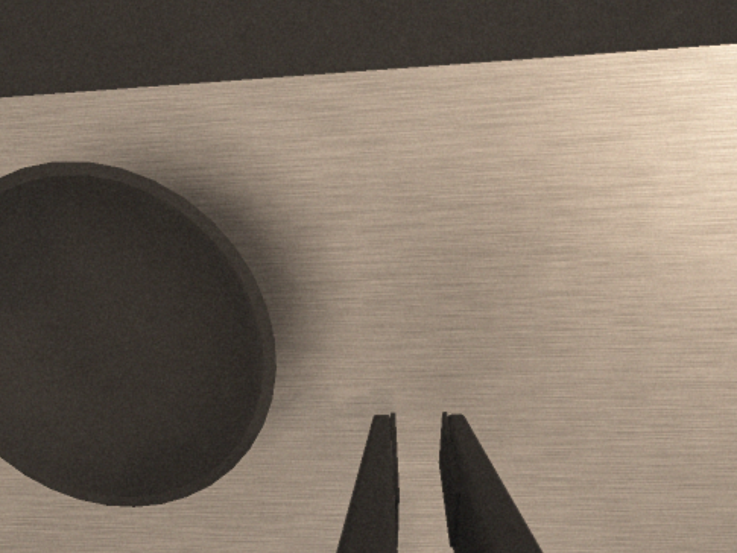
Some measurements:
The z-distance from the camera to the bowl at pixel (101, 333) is 16.4 centimetres.
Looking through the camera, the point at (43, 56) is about 15.4 centimetres away.
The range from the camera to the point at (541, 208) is 14.6 centimetres.
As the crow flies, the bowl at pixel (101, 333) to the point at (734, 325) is 16.2 centimetres.
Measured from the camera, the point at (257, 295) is 13.8 centimetres away.
